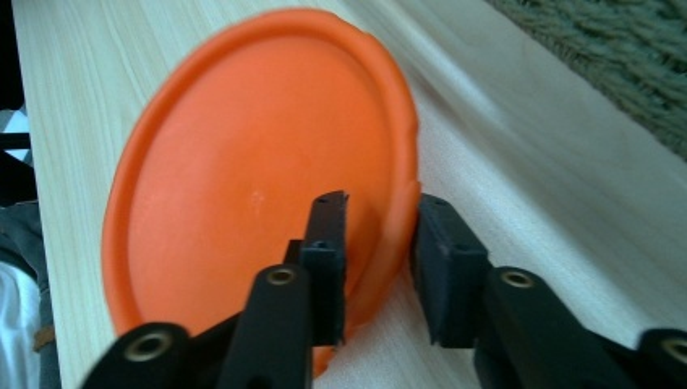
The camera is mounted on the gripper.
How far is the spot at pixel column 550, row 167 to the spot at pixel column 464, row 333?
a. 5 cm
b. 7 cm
b.
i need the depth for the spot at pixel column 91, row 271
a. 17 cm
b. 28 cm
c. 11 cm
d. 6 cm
a.
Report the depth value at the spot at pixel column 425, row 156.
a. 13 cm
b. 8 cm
a.
